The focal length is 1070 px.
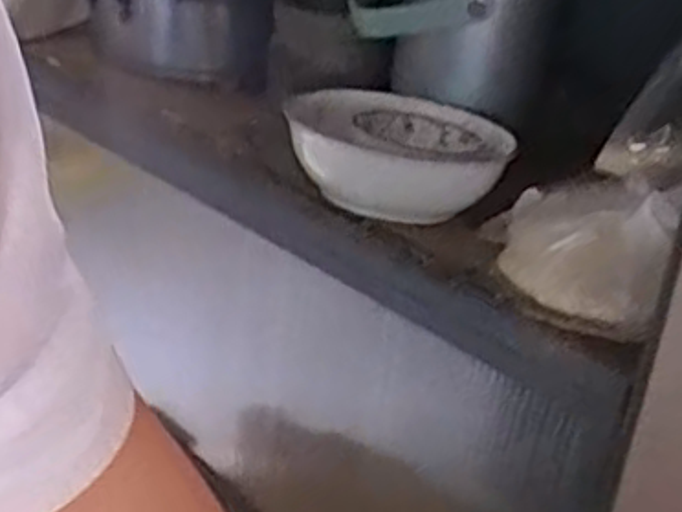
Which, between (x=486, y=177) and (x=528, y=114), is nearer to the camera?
(x=486, y=177)

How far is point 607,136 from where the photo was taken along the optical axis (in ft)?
2.59

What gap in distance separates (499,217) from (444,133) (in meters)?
0.11

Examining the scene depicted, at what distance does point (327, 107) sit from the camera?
2.734ft

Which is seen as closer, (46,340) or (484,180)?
(46,340)

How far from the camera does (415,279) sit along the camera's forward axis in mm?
729

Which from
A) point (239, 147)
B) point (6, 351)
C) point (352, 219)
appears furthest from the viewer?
point (239, 147)

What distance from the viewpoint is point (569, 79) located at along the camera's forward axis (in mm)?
881

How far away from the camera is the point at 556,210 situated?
736mm

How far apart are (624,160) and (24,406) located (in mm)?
578

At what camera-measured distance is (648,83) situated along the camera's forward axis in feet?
2.52

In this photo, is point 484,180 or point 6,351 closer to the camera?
point 6,351

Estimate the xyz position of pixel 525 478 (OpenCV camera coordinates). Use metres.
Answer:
(0.122, 0.147, 0.715)

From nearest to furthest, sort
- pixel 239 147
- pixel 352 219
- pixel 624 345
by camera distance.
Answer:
pixel 624 345 < pixel 352 219 < pixel 239 147

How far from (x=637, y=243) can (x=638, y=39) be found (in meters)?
0.21

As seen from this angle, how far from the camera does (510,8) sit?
37.66 inches

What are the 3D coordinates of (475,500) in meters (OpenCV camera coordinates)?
(0.104, 0.188, 0.829)

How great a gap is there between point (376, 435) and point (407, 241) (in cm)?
27.3

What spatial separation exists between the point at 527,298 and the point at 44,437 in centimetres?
46.5

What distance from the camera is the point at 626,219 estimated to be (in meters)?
0.69

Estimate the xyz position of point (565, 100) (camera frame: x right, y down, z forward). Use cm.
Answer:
(18.1, -12.5, 87.2)

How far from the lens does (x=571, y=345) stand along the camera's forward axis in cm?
64.6

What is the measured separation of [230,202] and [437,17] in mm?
223
